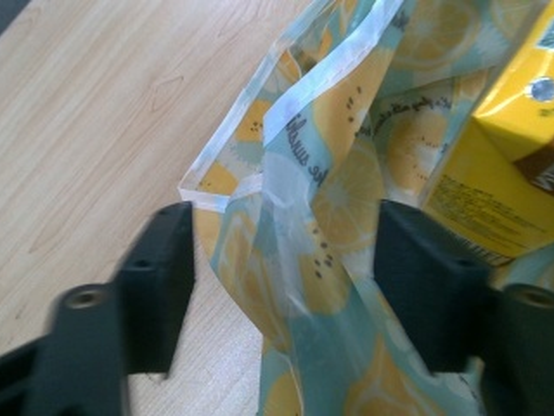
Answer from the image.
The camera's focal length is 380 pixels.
The surface at x=19, y=143 and the surface at x=168, y=338 differ in depth, and the closer of them is the surface at x=168, y=338.
The surface at x=341, y=210 and the surface at x=33, y=84 differ in depth, and the closer of them is the surface at x=341, y=210.
The surface at x=141, y=198 and the surface at x=419, y=233 differ in depth, and the closer of them is the surface at x=419, y=233.
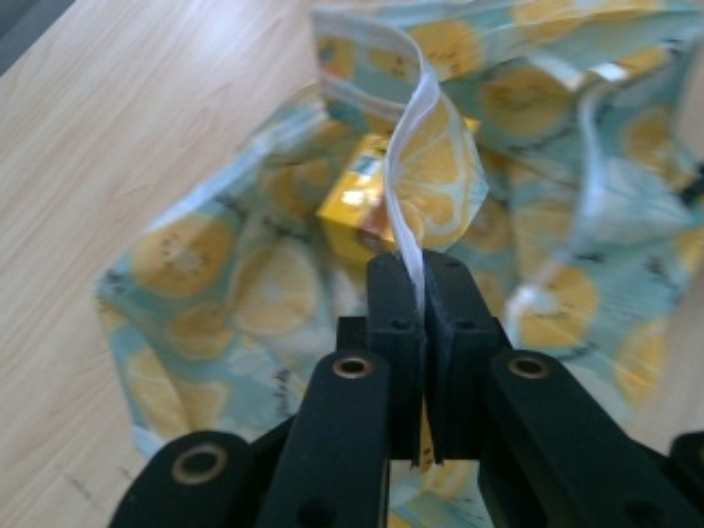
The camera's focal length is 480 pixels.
The yellow box at x=353, y=203 and the surface at x=102, y=408 differ in depth, and the closer of them is the yellow box at x=353, y=203.
The surface at x=146, y=148 and the surface at x=456, y=386 differ in depth, and the closer of them is the surface at x=456, y=386.
The surface at x=38, y=342 and the surface at x=621, y=137 differ in depth, and the closer of them is the surface at x=621, y=137.
